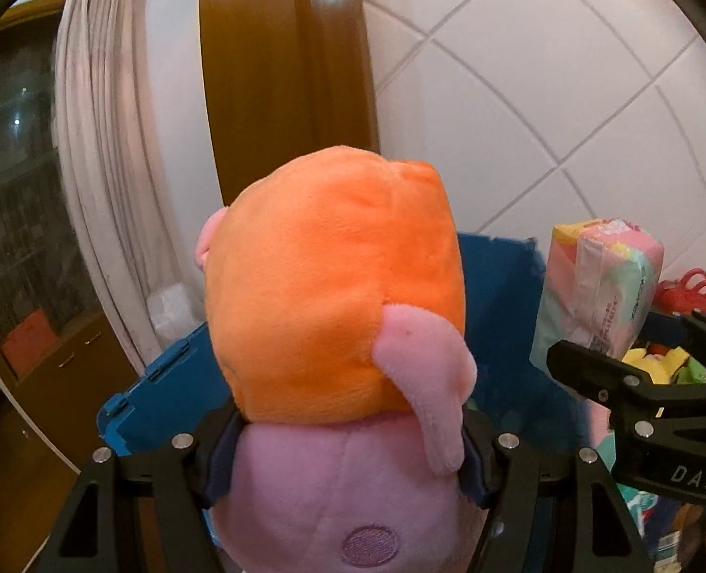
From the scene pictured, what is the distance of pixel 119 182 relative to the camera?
84.6 cm

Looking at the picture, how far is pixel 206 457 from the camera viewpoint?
65 millimetres

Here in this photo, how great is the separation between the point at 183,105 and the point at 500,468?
1225 millimetres

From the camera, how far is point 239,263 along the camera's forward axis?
7.7 cm

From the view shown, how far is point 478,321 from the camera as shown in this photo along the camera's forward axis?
59.2 cm

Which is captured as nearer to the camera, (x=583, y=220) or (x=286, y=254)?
(x=286, y=254)

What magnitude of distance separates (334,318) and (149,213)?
1348mm

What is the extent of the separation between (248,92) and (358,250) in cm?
70.7

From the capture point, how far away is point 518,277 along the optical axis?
484 millimetres

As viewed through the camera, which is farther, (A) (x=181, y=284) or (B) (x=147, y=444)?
(A) (x=181, y=284)

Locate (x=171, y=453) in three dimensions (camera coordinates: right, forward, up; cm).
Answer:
(-5.0, 6.1, -4.5)

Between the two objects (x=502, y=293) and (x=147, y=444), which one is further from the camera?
(x=502, y=293)

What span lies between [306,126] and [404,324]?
62.7 cm

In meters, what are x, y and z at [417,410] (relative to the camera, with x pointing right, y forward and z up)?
(0.016, 0.069, -0.031)

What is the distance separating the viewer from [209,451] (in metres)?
0.066

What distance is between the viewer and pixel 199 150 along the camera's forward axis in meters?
0.883

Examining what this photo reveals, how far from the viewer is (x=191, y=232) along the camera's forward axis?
109.3cm
